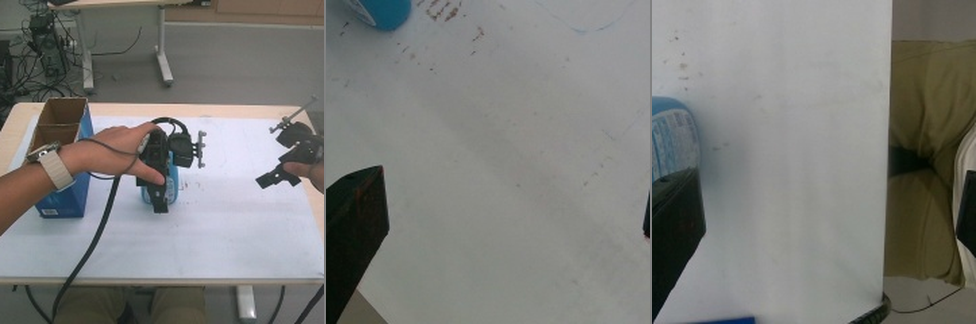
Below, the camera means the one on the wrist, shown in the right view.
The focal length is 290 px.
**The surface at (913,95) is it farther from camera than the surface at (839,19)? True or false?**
true

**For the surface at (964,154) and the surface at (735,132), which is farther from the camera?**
the surface at (964,154)

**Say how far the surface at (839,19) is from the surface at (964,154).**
approx. 244 mm

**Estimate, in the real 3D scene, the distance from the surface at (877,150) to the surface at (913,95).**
approx. 143 mm

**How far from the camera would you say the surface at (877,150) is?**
approx. 282 mm

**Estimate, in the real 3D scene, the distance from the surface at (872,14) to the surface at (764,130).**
approx. 138 mm

